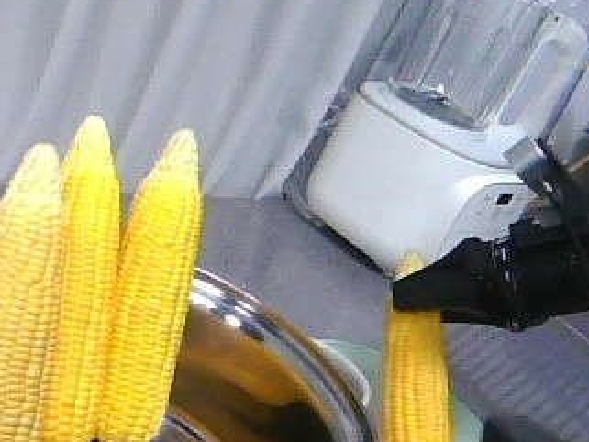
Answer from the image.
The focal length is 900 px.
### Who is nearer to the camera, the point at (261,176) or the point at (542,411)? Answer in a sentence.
For the point at (261,176) versus the point at (542,411), closer to the camera is the point at (542,411).

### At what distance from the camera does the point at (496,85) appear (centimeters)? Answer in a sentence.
The estimated depth of the point at (496,85) from the camera is 104.7 centimeters.

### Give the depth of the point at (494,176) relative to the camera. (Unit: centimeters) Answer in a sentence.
The point at (494,176) has a depth from the camera of 99.1 centimeters.

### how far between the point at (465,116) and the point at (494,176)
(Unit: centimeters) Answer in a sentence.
A string stretched from the point at (465,116) to the point at (494,176) would measure 9.5 centimeters.

